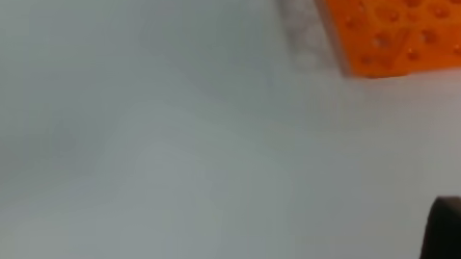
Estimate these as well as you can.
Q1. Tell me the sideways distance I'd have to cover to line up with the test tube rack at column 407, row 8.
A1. 5.8 inches to the right

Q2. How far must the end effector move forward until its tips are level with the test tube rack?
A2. 11.2 inches

